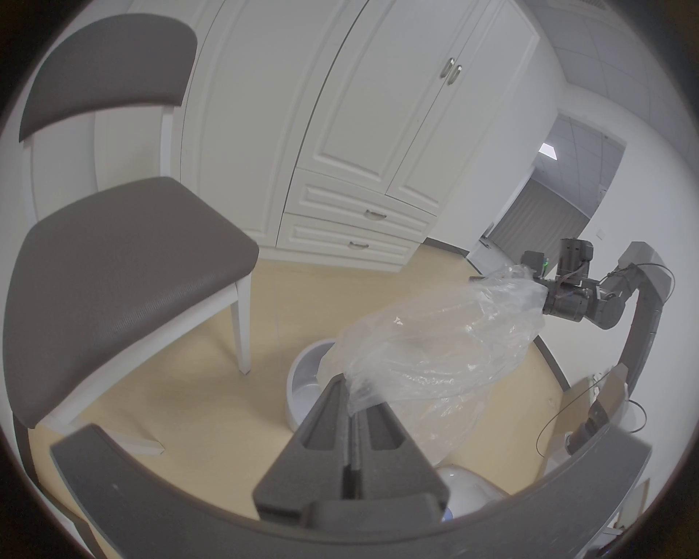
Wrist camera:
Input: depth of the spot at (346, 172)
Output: ~66.0 cm
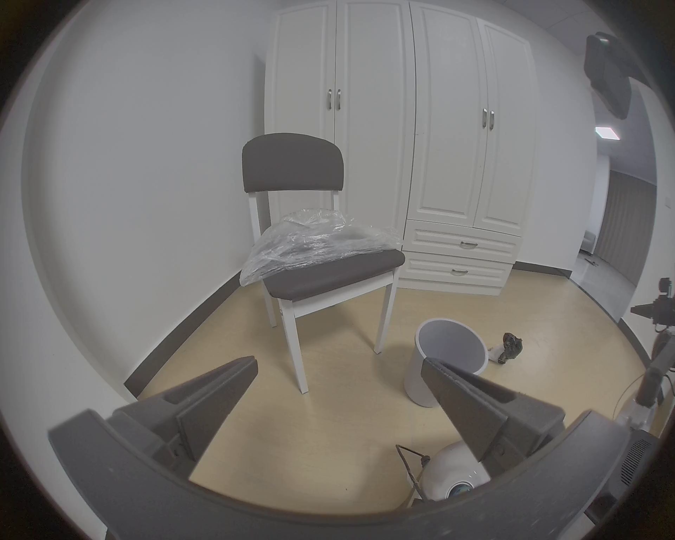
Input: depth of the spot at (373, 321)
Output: ~88.2 cm
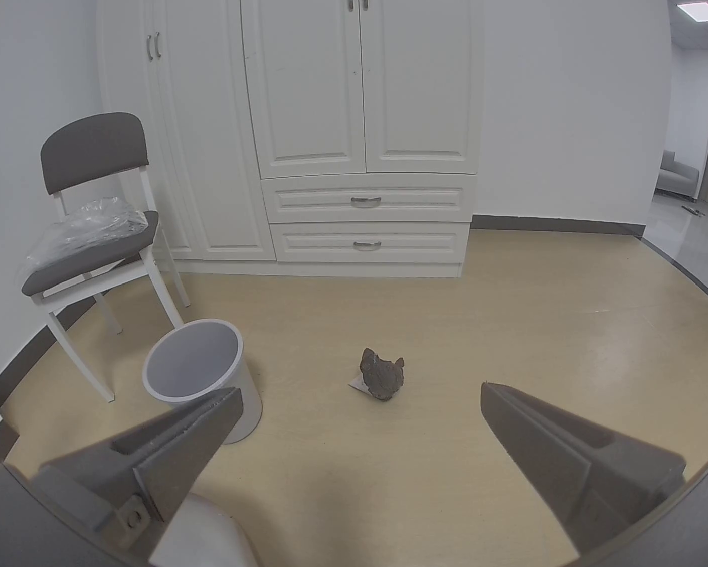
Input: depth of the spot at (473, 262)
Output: ~117.0 cm
